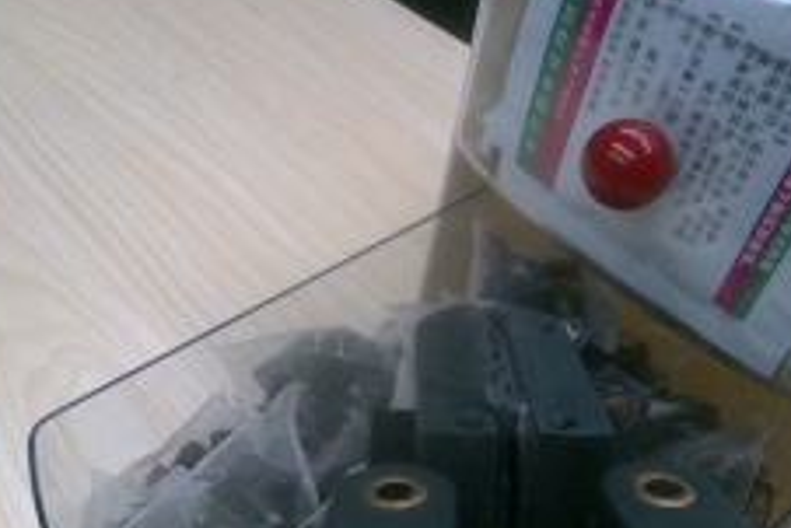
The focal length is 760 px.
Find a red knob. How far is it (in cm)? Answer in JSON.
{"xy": [628, 162], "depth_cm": 14.1}
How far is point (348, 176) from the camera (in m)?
0.377
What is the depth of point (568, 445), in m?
0.079
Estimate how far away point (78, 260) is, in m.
0.301
